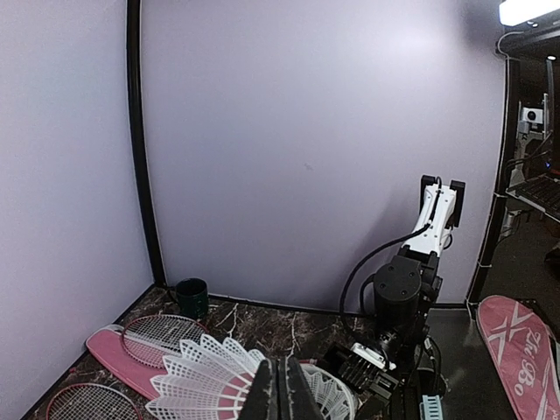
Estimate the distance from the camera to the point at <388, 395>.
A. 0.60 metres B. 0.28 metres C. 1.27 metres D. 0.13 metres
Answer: B. 0.28 metres
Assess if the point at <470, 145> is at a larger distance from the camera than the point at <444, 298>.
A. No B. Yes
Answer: A. No
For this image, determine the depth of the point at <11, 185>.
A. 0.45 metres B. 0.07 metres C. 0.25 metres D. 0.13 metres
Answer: A. 0.45 metres
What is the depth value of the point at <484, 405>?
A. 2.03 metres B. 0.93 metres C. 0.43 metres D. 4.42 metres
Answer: C. 0.43 metres
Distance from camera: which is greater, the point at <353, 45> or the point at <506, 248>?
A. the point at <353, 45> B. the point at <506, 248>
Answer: B. the point at <506, 248>
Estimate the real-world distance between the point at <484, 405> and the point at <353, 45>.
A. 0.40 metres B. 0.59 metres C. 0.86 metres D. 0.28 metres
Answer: C. 0.86 metres
